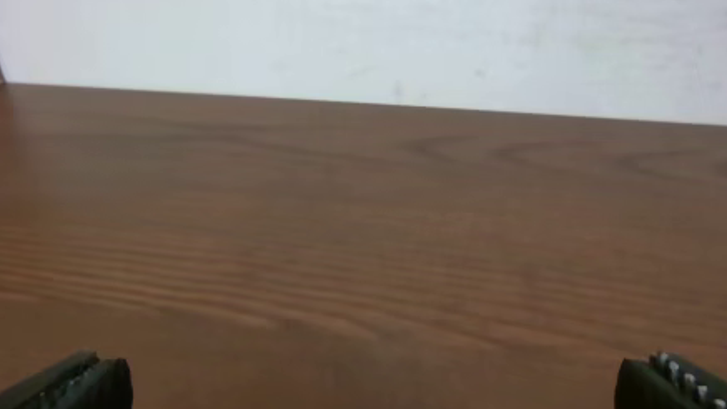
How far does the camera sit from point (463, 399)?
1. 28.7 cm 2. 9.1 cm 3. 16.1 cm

1

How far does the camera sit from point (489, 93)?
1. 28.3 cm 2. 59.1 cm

2

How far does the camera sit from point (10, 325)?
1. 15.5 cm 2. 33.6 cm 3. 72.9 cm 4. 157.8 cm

2

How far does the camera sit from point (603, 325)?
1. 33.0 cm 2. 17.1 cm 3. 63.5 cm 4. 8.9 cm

1

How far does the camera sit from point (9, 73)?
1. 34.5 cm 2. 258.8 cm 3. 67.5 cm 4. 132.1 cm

3

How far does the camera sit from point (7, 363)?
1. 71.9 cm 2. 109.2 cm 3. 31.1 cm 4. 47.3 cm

3

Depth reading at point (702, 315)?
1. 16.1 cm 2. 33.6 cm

2

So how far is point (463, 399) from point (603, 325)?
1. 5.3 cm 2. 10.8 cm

2

